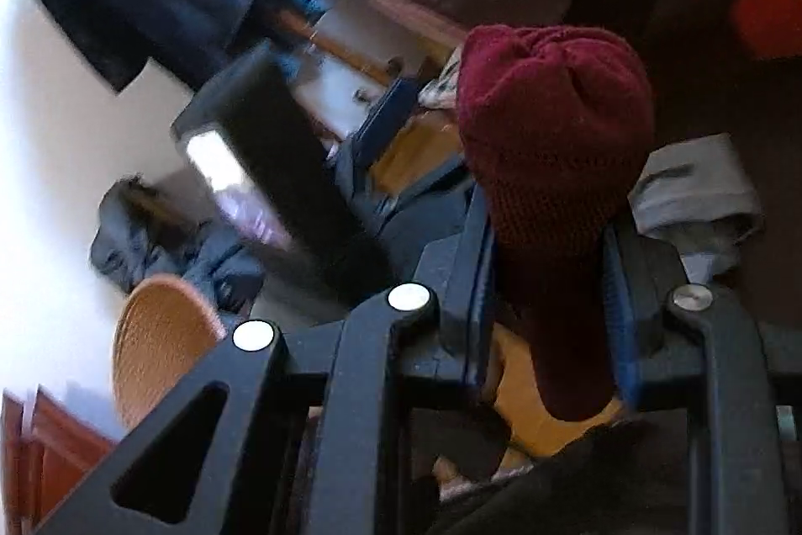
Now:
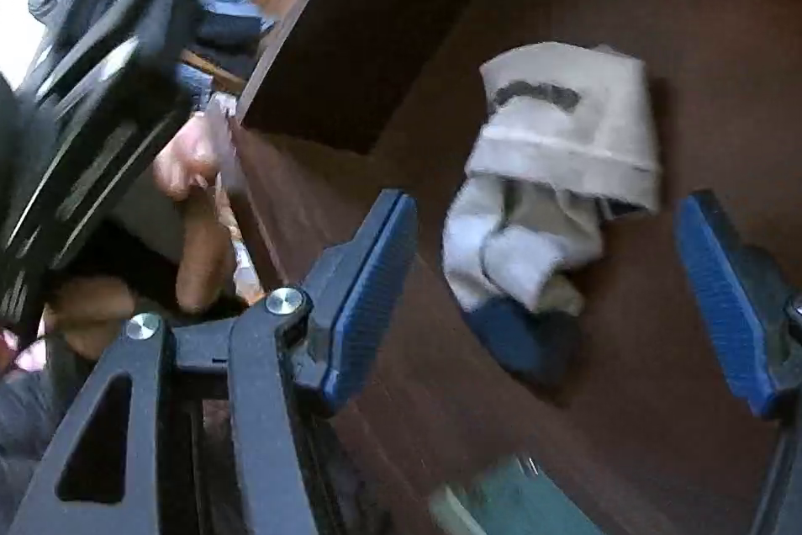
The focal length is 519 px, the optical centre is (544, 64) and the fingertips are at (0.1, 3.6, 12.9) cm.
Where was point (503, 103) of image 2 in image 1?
[644, 189]
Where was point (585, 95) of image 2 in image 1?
[696, 164]
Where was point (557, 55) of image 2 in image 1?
[671, 151]
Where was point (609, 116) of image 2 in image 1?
[715, 170]
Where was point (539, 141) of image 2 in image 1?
[677, 197]
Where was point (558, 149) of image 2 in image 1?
[690, 198]
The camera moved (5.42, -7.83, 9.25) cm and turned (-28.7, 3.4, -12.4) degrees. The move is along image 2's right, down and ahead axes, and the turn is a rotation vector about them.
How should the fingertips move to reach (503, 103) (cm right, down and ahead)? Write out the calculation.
Same point in image 1: (644, 189)
Lens distortion: small
Without the rotation = (644, 189) rotated by (28.7, -3.4, 12.4) degrees = (611, -59)
Parallax in y = -59 - 103 = -162 px
Pixels from centre = -59 - 64 = -123 px
Depth = (focal length * move down - pixels from centre * move ahead) / parallax = (519 * (-7.83) - (-123) * 9.25) / (-162) = (-4063.77 - (-1137.75)) / (-162) = -2926.02 / (-162) = 18.1 cm
Right of the camera = (x - centre x) * depth / focal length = (503 - 544) * 18.1 / 519 = -1.4 cm
Down from the camera = (y - centre y) * depth / focal length = (103 - 64) * 18.1 / 519 = 1.4 cm
From the fingertips = (right, down, depth) - fingertips = (-1.4, 1.4, 18.1) - (0.1, 3.6, 12.9) = (-1.5, -2.2, 5.2) cm
Between the fingers? no
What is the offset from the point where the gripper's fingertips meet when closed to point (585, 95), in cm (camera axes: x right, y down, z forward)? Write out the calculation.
Same point in image 1: (696, 164)
Lens distortion: small
Without the rotation = (696, 164) rotated by (28.7, -3.4, 12.4) degrees = (669, -72)
Parallax in y = -72 - 95 = -167 px
Pixels from centre = -72 - 64 = -136 px
Depth = (focal length * move down - pixels from centre * move ahead) / parallax = (519 * (-7.83) - (-136) * 9.25) / (-167) = (-4063.77 - (-1258)) / (-167) = -2805.77 / (-167) = 16.8 cm
Right of the camera = (x - centre x) * depth / focal length = (585 - 544) * 16.8 / 519 = 1.3 cm
Down from the camera = (y - centre y) * depth / focal length = (95 - 64) * 16.8 / 519 = 1.0 cm
From the fingertips = (right, down, depth) - fingertips = (1.3, 1.0, 16.8) - (0.1, 3.6, 12.9) = (1.2, -2.6, 3.9) cm
Between the fingers? no
